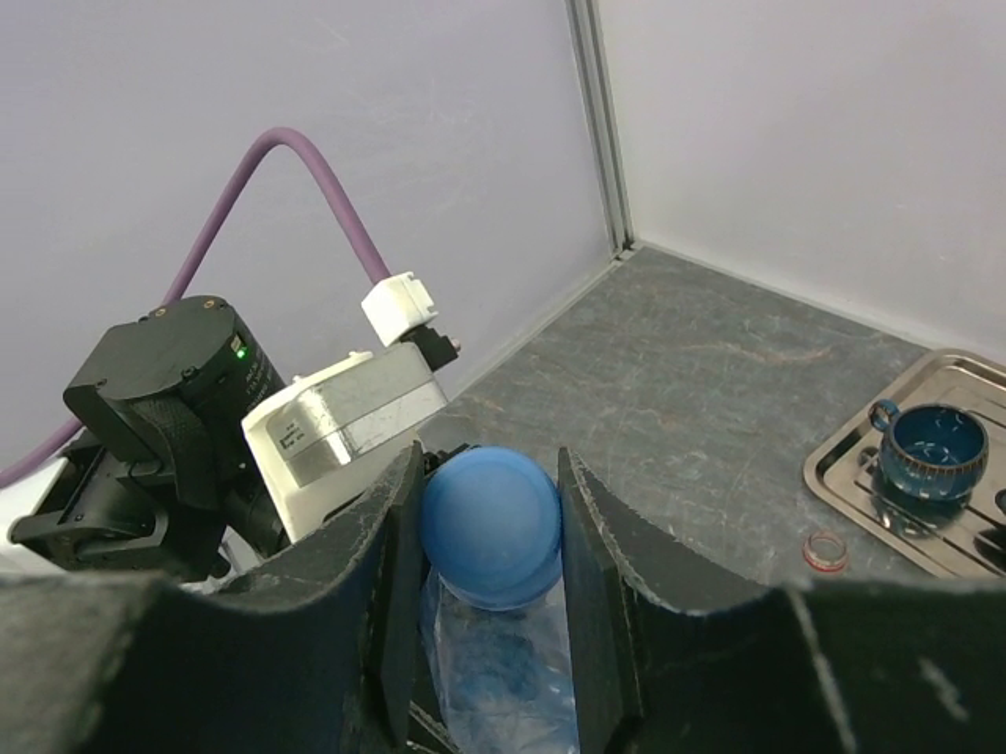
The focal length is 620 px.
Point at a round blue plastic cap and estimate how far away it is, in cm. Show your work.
Location: (491, 530)
Endpoints: (491, 448), (491, 608)
Apparent size = 608 - 448 = 160 px
Actual size: about 3.4 cm
Distance from the camera = focal length * actual size / apparent size = 620 * 3.4 / 160 = 13.2 cm
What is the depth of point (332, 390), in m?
0.167
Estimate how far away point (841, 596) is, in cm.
3.4
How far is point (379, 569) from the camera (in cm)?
9.0
